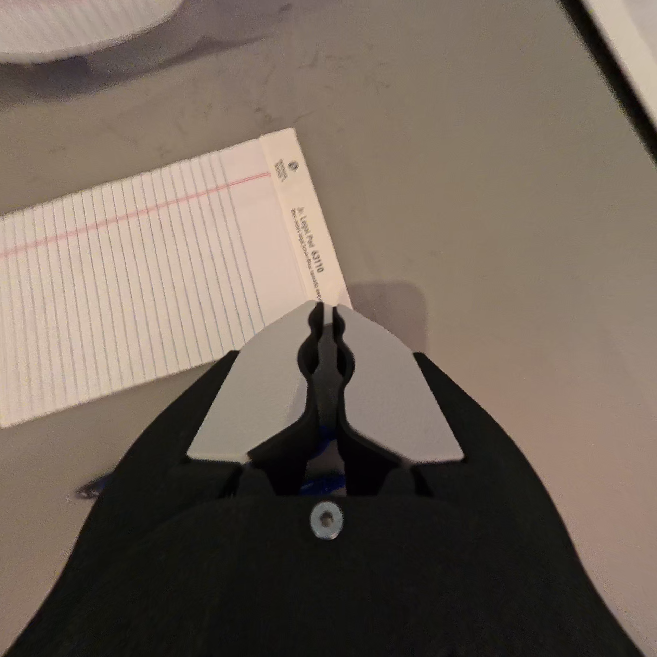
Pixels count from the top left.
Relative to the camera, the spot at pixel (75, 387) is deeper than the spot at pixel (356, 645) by 118 mm.
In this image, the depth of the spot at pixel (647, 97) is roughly 165 mm.
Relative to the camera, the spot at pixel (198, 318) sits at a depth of 158 mm.
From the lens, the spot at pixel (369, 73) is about 183 mm away.
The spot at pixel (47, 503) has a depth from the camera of 146 mm.
